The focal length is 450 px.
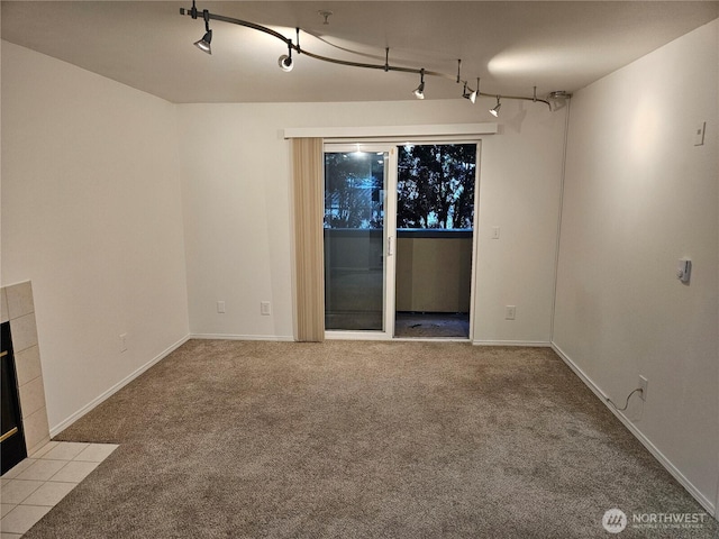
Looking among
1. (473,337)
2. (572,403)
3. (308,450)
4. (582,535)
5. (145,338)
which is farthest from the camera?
(473,337)

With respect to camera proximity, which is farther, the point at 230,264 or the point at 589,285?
the point at 230,264

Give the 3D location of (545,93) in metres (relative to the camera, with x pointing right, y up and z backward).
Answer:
(1.53, 1.45, -3.69)

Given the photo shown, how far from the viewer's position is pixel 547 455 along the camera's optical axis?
2492mm

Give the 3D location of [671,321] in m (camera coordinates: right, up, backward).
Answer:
(1.63, -0.27, -2.34)

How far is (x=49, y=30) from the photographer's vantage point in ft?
7.19

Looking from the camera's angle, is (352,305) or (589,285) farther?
(352,305)

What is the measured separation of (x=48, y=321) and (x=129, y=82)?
1795 mm

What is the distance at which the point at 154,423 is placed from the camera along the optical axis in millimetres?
2846

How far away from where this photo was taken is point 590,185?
339cm

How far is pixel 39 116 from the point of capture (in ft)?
8.30

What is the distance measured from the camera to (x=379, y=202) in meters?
4.27

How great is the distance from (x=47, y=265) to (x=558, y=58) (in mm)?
3263

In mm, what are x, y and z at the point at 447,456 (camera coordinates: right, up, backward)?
(490, -1039, -2484)

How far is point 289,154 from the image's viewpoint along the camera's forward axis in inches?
162

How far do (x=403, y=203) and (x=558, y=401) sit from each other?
11.4 feet

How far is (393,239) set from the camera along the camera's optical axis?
4293mm

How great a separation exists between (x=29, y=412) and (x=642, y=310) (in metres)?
3.55

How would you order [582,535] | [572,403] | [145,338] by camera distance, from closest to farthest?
[582,535] < [572,403] < [145,338]

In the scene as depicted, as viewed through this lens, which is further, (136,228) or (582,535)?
(136,228)

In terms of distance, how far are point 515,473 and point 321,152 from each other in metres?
3.01

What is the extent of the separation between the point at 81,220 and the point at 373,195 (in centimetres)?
240

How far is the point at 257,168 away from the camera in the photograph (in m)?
4.17
